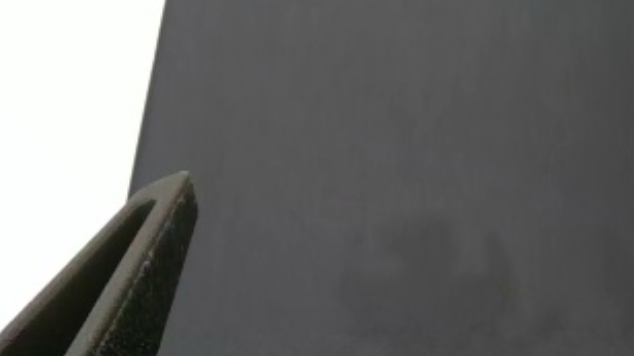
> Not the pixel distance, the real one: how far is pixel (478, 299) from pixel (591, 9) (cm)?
~31.4 cm
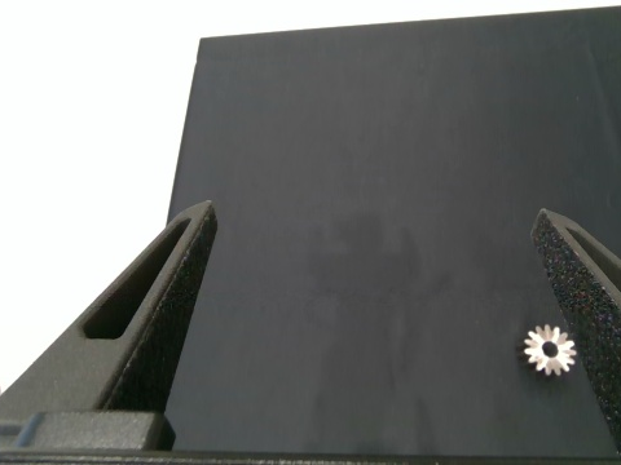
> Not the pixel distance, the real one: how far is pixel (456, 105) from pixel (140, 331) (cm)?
~59.7 cm
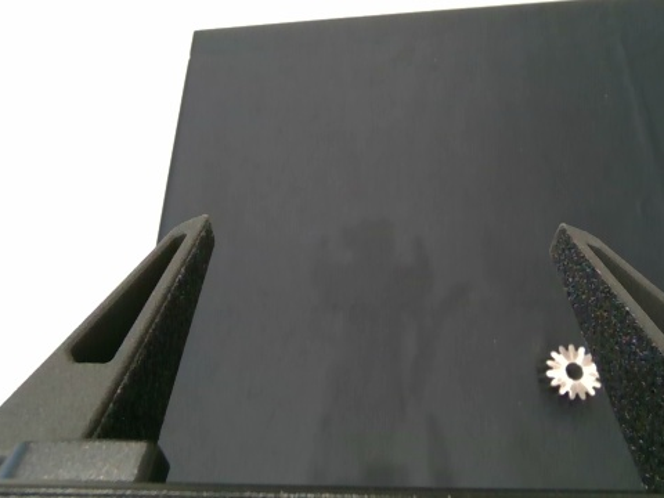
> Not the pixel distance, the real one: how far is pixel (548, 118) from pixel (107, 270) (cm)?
~58.2 cm
